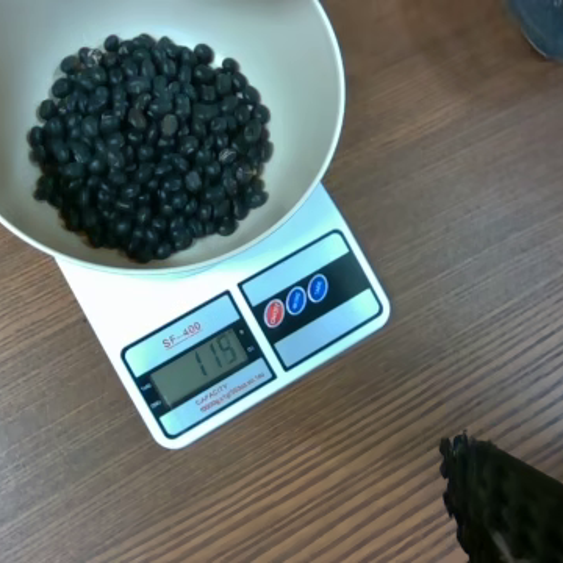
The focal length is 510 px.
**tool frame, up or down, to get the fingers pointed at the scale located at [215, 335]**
down

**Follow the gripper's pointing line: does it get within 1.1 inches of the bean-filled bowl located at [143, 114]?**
No

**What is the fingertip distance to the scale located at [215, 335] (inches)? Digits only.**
7

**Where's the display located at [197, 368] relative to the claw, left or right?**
left

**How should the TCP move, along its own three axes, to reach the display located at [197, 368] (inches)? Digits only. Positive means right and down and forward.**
-1, 4, 6

